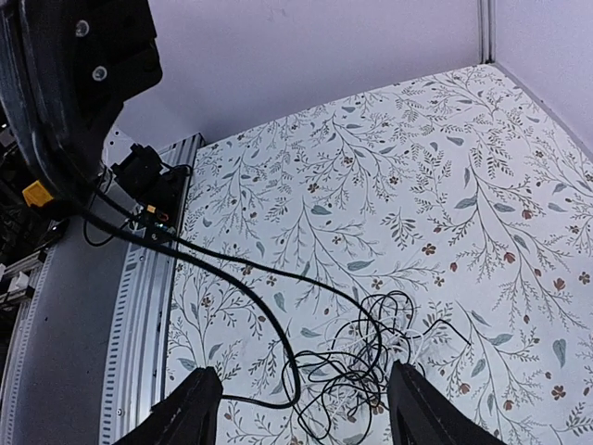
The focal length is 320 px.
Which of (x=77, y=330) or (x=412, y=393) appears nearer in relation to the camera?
(x=412, y=393)

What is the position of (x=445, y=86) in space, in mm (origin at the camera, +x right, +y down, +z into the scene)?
(297, -269, 551)

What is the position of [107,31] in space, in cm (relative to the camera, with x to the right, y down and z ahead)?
(-8.5, -8.4, 10.6)

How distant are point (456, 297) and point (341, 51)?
0.539 meters

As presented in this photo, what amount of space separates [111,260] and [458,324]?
60.9 centimetres

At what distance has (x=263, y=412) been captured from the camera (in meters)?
0.315

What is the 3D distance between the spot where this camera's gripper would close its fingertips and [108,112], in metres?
0.118

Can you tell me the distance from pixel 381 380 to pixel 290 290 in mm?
163

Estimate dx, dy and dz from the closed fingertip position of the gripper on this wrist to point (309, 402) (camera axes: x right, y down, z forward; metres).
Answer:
(0.011, 0.148, 0.215)

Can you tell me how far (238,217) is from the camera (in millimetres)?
513

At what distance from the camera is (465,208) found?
38.6cm

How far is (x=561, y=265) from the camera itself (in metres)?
0.289

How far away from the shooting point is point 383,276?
37.1cm

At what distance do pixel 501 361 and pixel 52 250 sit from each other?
3.254ft

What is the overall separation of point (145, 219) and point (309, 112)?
15.47 inches

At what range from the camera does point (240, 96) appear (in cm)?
67.5

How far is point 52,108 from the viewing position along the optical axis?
56mm

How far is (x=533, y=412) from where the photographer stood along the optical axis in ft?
0.711

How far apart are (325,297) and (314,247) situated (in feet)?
0.249

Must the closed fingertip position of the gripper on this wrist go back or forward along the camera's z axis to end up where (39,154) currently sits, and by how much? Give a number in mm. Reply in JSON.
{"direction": "back", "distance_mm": 40}

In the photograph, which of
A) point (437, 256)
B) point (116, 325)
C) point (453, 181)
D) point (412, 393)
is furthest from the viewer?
point (116, 325)

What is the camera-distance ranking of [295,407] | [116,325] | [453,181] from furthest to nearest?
[116,325]
[453,181]
[295,407]

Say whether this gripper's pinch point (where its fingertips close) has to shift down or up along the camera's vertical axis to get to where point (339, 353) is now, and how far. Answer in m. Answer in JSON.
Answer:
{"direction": "down", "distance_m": 0.098}

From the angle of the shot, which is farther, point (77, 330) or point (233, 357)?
point (77, 330)

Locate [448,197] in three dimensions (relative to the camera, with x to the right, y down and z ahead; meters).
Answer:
(0.210, -0.031, 0.404)

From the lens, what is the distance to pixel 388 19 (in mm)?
551

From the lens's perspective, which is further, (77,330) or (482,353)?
(77,330)
